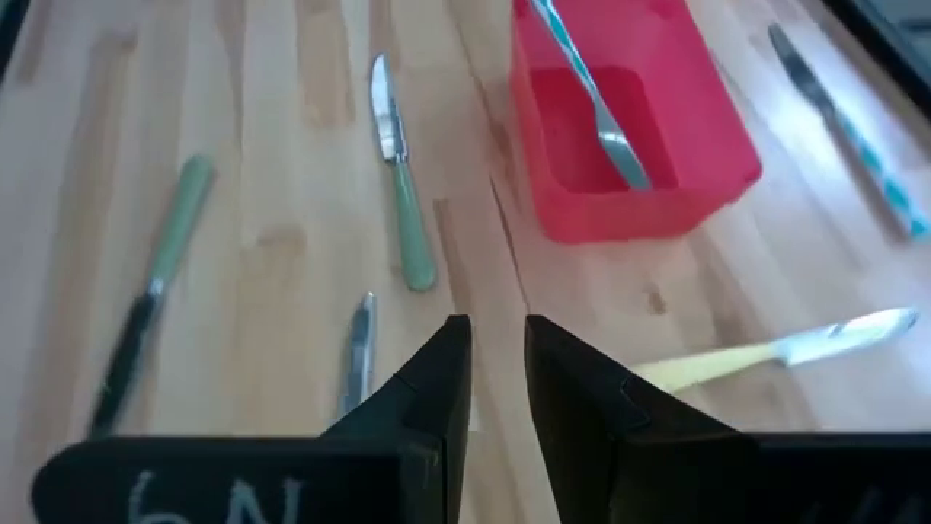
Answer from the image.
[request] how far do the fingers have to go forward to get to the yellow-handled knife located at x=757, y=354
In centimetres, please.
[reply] 14.5 centimetres ahead.
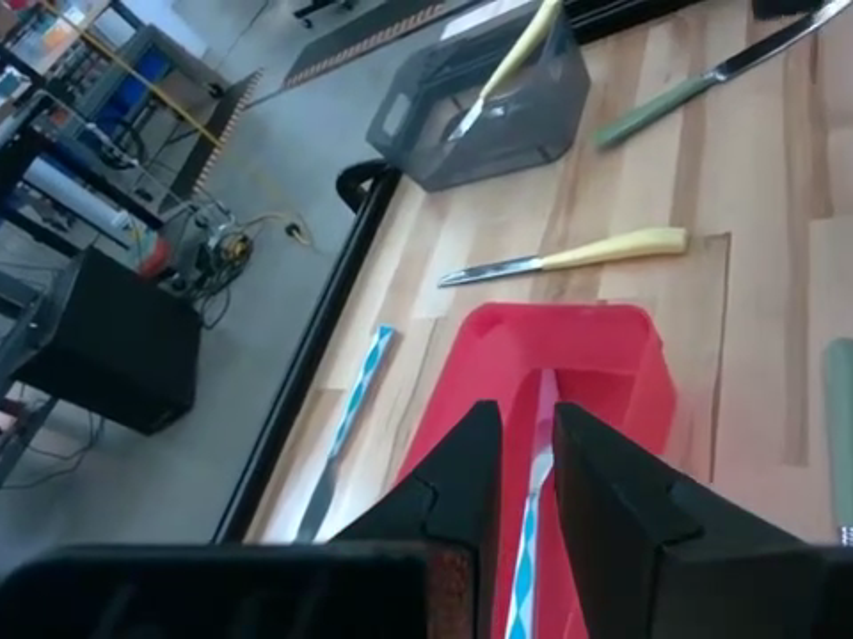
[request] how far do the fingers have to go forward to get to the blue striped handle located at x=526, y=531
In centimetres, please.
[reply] 13.7 centimetres ahead.
